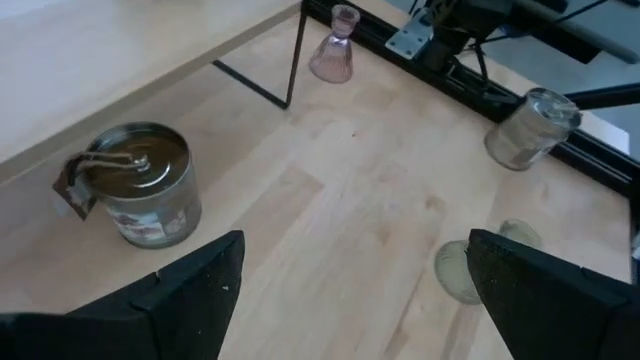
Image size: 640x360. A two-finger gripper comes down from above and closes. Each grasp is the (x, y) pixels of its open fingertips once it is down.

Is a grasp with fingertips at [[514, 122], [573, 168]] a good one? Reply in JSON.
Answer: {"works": false, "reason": "finger_hits_object"}

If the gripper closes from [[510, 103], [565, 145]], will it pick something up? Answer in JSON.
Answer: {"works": true}

